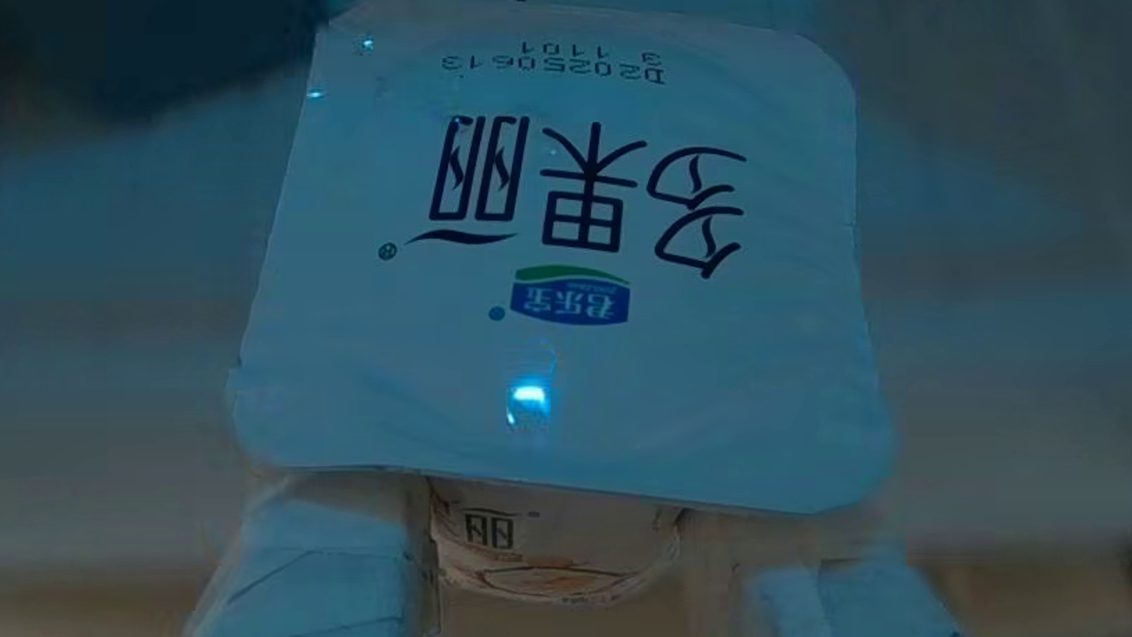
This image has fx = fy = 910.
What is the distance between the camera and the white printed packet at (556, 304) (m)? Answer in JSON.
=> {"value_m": 0.090}
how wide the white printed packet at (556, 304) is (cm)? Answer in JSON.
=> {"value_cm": 6.3}
